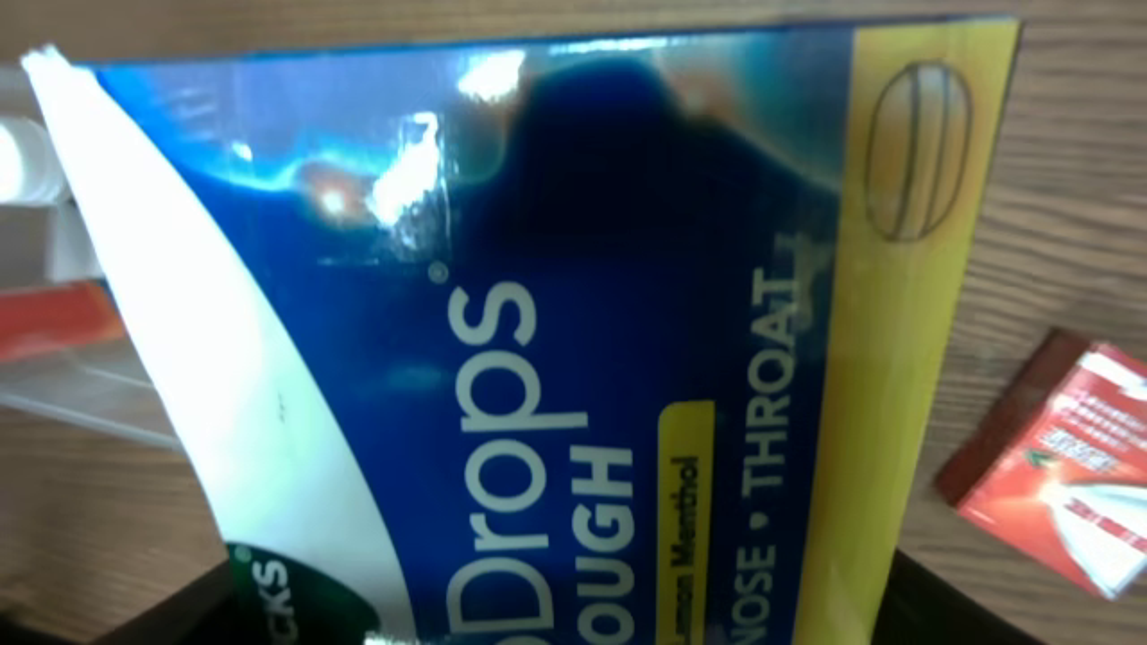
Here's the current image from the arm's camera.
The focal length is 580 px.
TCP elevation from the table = 7.6 inches
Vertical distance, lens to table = 11.0 inches
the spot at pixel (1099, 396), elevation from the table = 1.2 inches
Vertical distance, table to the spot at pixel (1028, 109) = 0.0 inches
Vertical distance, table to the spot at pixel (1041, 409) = 1.1 inches
